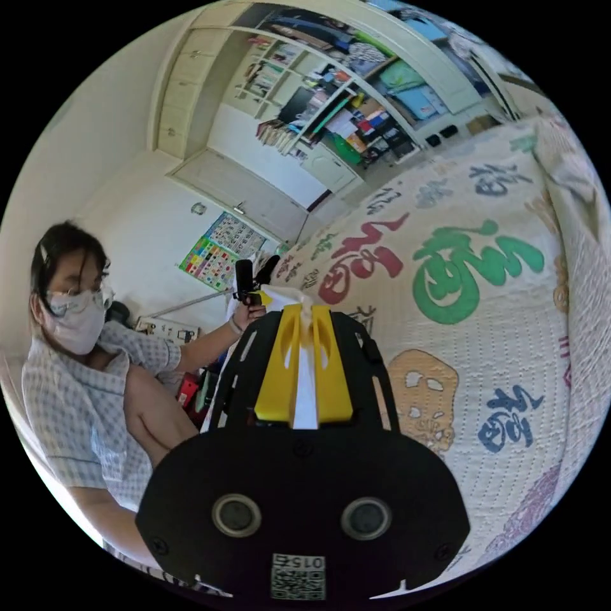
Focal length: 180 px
Tell me the distance from the viewpoint to the spot at pixel (x=363, y=421).
0.2 ft
How far away from the viewer does the spot at pixel (x=264, y=215) sit?
7.7 ft
The spot at pixel (x=287, y=212) further away than the spot at pixel (x=441, y=268)?
Yes
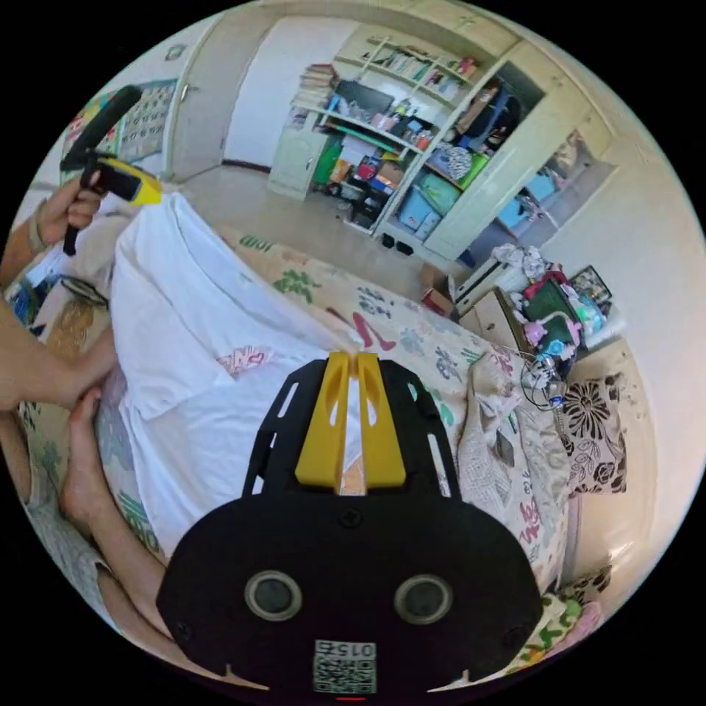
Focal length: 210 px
Tell me the distance from the viewpoint to the spot at pixel (x=396, y=222).
5.7 ft
How far away from the viewer does the spot at pixel (x=304, y=192) sit?
5.0 ft
The spot at pixel (x=492, y=409) further away than the spot at pixel (x=350, y=245)?
No
